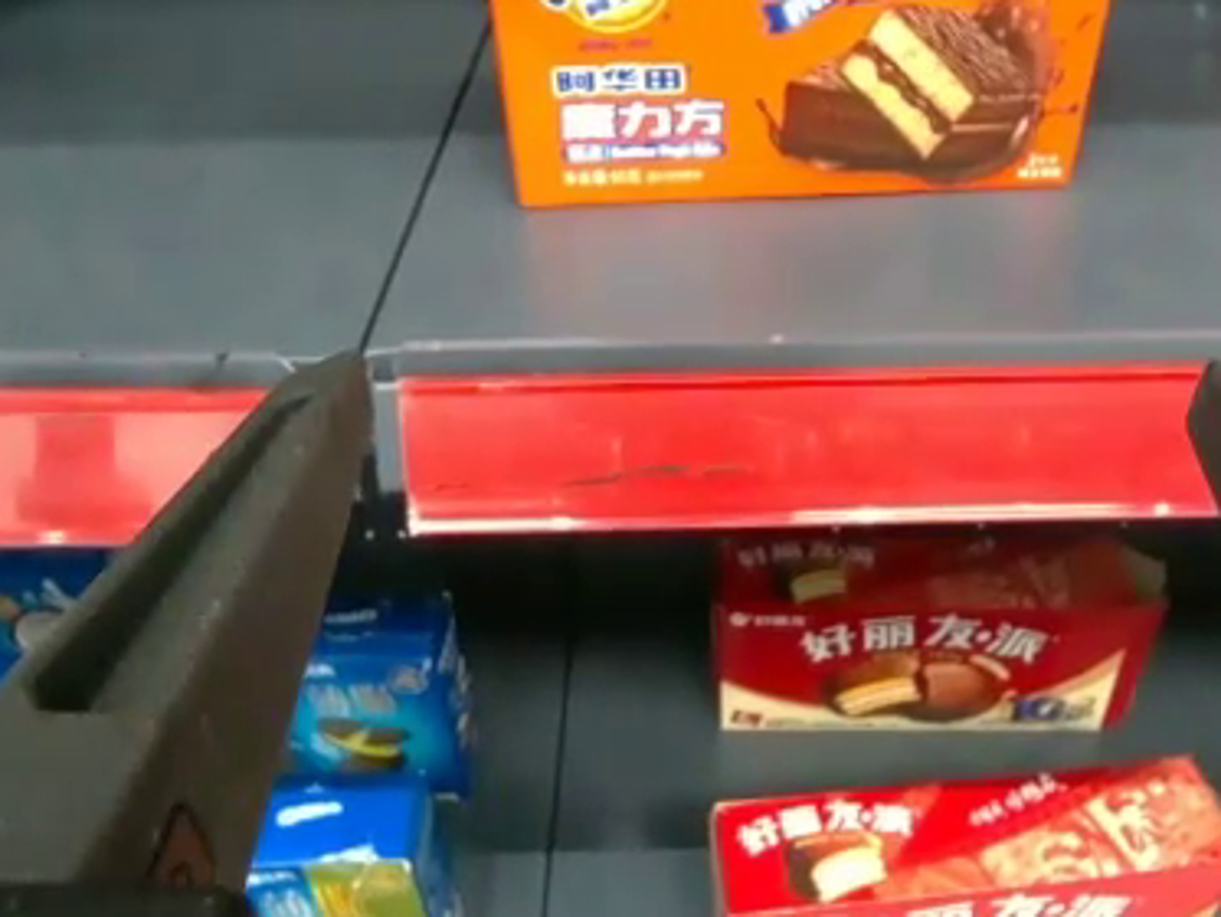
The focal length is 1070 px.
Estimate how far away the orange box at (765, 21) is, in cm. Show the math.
Real size ≈ 18.7 cm
Endpoints: (495, 21), (1104, 21)
Size in the image = 1104 − 495 = 609 px
Depth = focal length × real size ÷ size in the image = 1070 × 18.7 ÷ 609 = 32.9 cm
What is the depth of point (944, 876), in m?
0.494
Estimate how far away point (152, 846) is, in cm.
7.3
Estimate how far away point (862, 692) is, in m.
0.690
